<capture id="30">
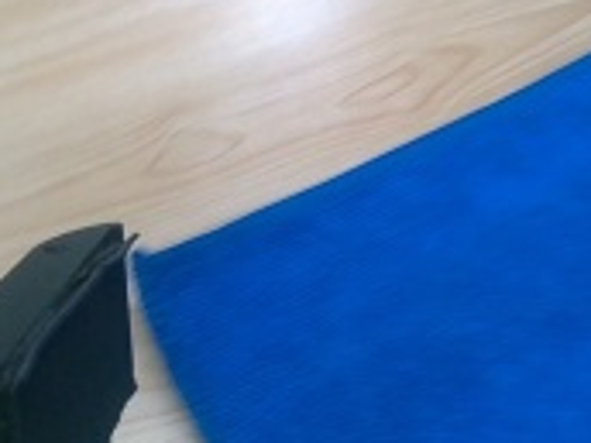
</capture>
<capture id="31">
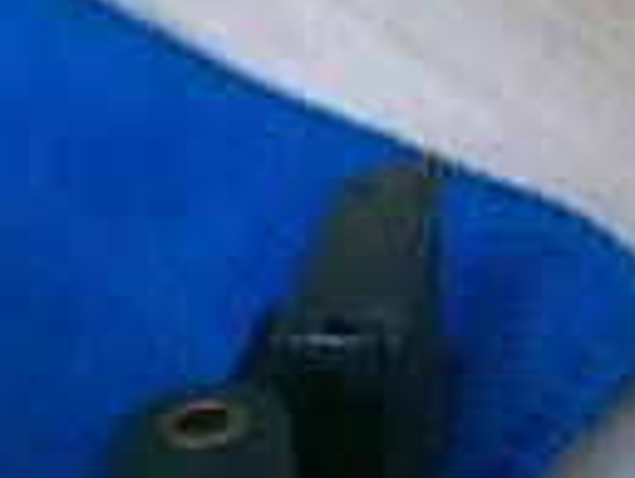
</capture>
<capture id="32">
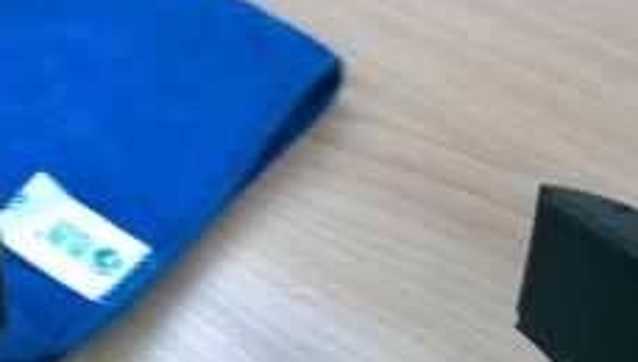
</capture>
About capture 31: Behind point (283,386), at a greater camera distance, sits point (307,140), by 3.5 cm.
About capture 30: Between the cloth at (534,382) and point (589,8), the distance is 17.2 cm.
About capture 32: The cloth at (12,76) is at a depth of 18.5 cm.
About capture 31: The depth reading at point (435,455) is 8.6 cm.
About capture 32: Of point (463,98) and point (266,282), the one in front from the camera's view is point (266,282).
